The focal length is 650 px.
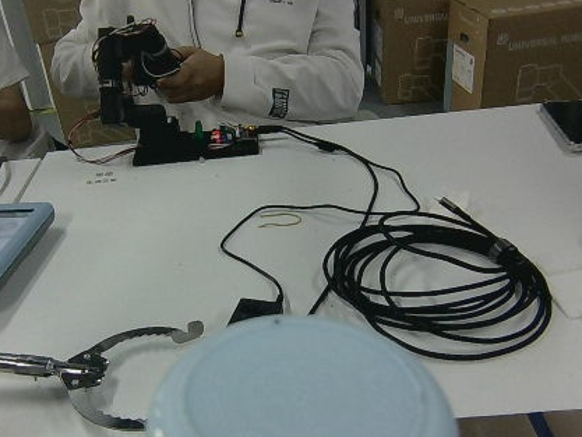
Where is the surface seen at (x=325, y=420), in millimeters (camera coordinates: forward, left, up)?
(113, -6, -35)

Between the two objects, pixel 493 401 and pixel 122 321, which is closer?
pixel 493 401

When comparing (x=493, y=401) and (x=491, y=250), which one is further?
(x=491, y=250)

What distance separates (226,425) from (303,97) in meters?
1.16

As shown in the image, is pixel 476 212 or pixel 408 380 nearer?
pixel 408 380

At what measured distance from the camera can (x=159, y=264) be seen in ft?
2.51

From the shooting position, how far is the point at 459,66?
2.70 meters

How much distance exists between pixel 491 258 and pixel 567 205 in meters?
0.16

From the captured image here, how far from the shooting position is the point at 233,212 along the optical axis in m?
0.86

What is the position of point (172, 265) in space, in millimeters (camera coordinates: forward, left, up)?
(761, 141, -56)

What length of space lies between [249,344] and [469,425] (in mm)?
358

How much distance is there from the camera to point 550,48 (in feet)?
8.16

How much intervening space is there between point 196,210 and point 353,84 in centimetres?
56.7

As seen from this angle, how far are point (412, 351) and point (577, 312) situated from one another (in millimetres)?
171

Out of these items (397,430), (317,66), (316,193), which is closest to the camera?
(397,430)

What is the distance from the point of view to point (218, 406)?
0.12 meters

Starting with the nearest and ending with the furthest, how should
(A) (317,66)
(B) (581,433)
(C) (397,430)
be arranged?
(C) (397,430) → (B) (581,433) → (A) (317,66)

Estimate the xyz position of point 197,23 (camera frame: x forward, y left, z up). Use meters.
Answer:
(1.274, 0.183, 0.380)

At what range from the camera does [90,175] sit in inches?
38.82

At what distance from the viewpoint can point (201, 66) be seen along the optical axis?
3.779ft

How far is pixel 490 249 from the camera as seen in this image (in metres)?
0.73

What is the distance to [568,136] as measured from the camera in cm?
95.0

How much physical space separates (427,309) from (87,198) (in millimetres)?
520
